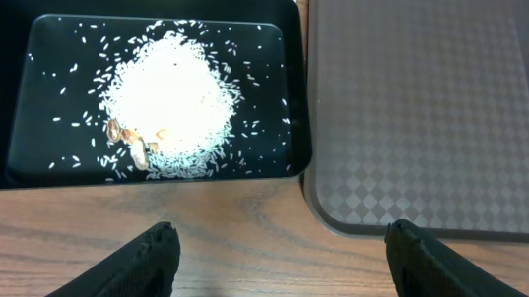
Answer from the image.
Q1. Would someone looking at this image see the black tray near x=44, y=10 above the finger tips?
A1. Yes.

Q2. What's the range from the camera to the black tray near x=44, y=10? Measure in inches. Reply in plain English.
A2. The black tray near x=44, y=10 sits about 12.2 inches away.

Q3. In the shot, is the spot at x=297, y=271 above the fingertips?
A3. No.

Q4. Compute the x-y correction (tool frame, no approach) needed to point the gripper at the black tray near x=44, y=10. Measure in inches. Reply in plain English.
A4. Go 9.1 inches to the left and 1.4 inches up.

